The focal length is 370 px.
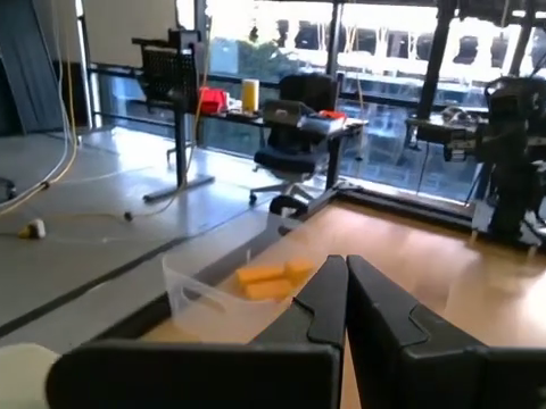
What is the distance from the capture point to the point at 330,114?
2.247m

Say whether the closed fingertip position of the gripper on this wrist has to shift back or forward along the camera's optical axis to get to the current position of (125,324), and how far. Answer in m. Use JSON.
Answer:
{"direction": "forward", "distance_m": 0.309}

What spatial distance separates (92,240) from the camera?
2.435m

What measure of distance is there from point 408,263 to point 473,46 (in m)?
2.802

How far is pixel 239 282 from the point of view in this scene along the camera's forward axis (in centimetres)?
51.0

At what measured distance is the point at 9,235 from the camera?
241.7 centimetres

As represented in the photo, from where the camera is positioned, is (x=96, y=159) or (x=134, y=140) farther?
(x=134, y=140)

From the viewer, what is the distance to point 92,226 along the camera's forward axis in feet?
8.637

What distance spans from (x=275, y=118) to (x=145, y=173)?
6.815 ft

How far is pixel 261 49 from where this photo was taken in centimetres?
369.8

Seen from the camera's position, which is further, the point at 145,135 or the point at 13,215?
the point at 145,135

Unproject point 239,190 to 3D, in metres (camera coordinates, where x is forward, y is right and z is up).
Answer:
(3.559, -0.307, 0.134)

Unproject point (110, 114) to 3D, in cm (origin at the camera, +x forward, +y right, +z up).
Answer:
(506.8, -210.6, 118.5)

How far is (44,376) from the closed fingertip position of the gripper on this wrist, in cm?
28.0

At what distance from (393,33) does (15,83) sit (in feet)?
13.208

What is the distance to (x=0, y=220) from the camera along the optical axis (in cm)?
261.8

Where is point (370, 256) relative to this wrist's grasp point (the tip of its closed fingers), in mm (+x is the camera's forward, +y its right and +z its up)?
(505, 144, -68)

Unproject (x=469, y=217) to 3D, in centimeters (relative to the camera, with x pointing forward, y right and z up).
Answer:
(73.9, 41.6, -2.8)

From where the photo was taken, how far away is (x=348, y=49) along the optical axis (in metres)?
3.204

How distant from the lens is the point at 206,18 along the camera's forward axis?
3.862 meters

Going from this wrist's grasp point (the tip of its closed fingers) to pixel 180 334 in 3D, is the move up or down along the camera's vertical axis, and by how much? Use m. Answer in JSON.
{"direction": "down", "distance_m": 0.124}

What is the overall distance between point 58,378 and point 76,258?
96.30 inches

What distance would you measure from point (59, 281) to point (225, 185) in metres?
1.888

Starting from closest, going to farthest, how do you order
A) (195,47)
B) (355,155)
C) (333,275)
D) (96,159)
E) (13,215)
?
(333,275)
(195,47)
(13,215)
(355,155)
(96,159)

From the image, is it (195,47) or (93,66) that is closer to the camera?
(195,47)

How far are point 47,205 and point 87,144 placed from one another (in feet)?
6.138

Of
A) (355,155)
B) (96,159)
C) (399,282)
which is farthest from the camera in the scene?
(96,159)
